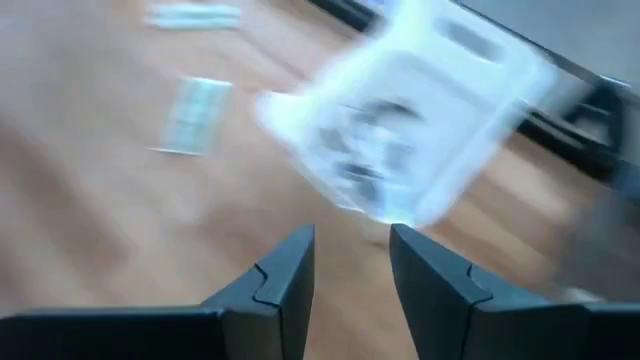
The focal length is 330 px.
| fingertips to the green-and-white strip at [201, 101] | 27 cm |
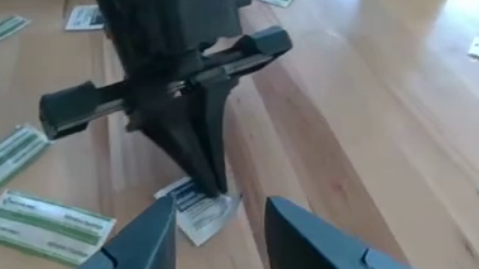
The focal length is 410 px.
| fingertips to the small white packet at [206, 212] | 17 cm |
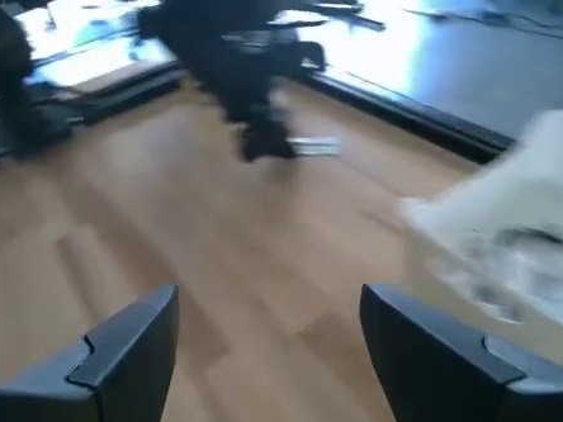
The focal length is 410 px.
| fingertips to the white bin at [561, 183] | 37 cm |
